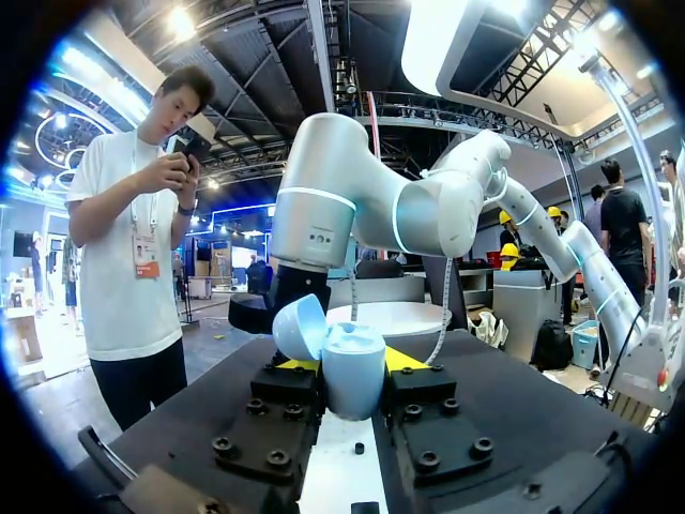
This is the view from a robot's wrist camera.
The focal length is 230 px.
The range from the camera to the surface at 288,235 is 22.9 centimeters.
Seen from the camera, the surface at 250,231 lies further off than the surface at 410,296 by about 479.7 centimeters.
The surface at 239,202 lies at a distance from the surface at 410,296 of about 659.9 centimeters.
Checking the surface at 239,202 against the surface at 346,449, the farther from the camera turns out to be the surface at 239,202.
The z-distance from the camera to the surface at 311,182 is 22.6 centimeters.
